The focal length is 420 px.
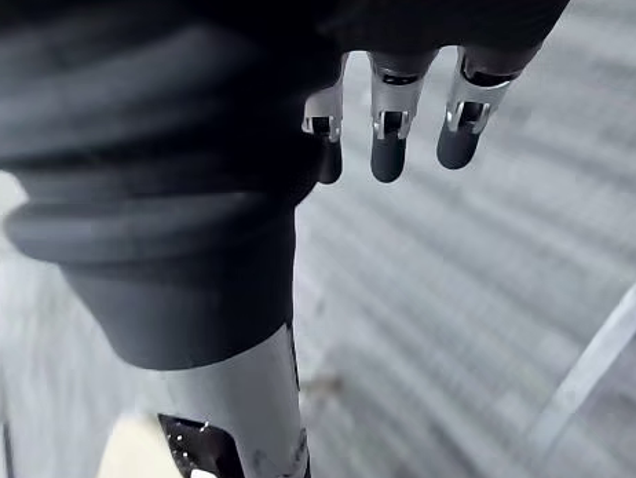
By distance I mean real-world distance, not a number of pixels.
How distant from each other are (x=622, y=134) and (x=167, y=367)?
65.8cm

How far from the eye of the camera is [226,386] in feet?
0.214

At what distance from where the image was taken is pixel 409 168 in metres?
0.790

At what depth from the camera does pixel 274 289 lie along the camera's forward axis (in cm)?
6.5

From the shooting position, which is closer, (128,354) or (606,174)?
(128,354)

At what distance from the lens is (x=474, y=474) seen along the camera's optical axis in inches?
24.02

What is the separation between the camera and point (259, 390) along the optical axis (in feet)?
0.224

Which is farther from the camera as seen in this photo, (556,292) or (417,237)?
(417,237)

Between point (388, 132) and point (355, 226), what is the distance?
72.0 centimetres

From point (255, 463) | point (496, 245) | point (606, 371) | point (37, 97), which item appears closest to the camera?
point (37, 97)

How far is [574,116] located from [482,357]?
0.379 metres

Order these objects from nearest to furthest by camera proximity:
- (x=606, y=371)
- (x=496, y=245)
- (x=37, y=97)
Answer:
(x=37, y=97), (x=606, y=371), (x=496, y=245)

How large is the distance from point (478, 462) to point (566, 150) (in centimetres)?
48.6

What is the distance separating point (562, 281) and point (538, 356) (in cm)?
11.2

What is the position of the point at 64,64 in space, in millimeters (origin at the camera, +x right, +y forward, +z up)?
(-26, 45, 17)

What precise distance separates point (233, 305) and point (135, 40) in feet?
0.111

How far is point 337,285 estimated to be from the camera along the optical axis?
2.946ft

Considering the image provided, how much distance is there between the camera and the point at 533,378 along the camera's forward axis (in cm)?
57.0

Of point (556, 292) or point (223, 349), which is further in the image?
point (556, 292)

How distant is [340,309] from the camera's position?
0.881 meters

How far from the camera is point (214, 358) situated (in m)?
0.063

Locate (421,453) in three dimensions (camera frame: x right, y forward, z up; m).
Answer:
(0.180, 0.683, -0.372)

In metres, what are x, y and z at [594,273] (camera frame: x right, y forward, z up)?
(0.371, 0.536, -0.046)
